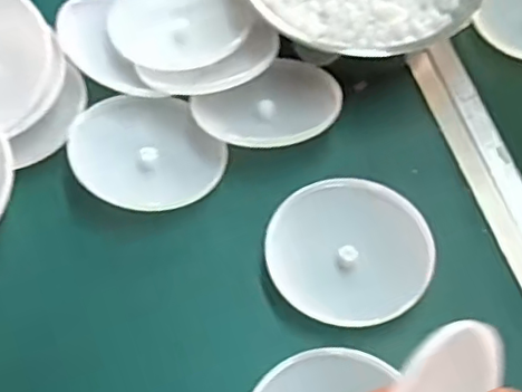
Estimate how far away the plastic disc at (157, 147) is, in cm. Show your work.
Edges: (66, 153), (229, 153)
Real span ≈ 12.1 cm
Apparent span = 229 - 66 = 163 px
Focal length ≈ 680 px
Distance = focal length × real span / apparent span = 680 × 12.1 / 163 = 50.5 cm
